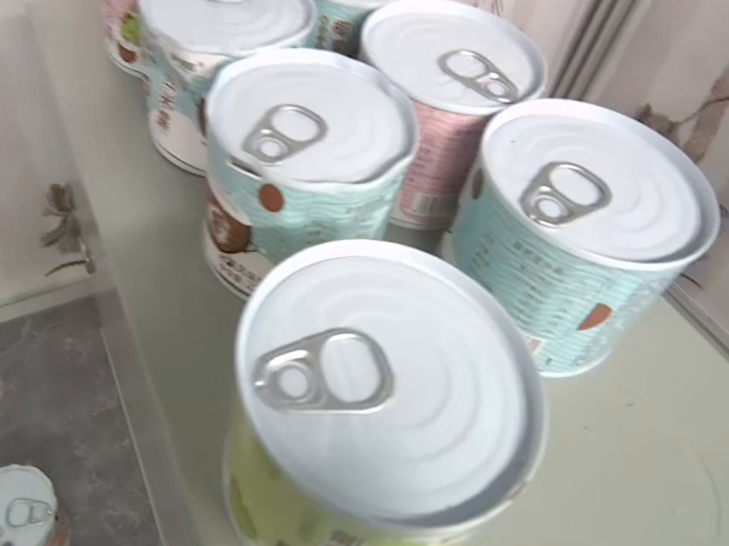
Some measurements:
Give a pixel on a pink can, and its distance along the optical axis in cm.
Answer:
(8,524), 40.1 cm
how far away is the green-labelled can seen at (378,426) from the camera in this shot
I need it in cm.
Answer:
13.7
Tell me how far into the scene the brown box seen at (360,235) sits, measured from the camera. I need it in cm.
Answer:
Not in the image.
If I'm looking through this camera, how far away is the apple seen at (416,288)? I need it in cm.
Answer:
Not in this picture.
